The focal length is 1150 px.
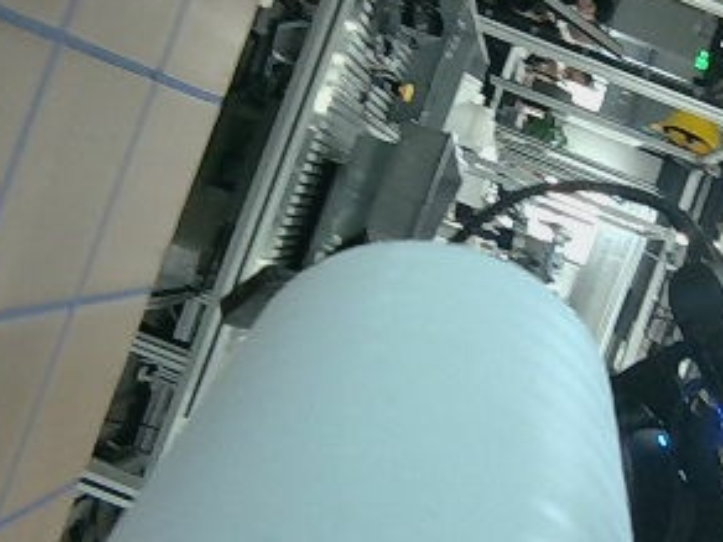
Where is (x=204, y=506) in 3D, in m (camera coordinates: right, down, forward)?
(-0.017, 0.025, 0.128)

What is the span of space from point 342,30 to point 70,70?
1.03 metres

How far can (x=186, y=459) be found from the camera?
0.464ft

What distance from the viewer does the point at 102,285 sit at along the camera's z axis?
1268 mm

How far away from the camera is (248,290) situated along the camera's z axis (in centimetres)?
37.8

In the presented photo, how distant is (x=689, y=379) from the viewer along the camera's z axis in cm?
38.0

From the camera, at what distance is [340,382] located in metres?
0.15

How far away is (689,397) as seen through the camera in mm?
381

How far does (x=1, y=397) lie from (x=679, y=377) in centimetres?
86.7

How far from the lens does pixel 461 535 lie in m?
0.12

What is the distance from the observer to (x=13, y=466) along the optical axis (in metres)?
1.23

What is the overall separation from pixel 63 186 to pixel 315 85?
949 mm

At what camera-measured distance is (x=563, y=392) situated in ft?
0.53

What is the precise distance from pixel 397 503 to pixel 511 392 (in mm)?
35

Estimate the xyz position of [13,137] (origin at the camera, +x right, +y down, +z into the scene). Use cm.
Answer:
(-26.6, -10.4, 93.2)

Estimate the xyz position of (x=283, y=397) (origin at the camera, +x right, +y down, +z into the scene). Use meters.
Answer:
(-0.009, 0.016, 0.146)
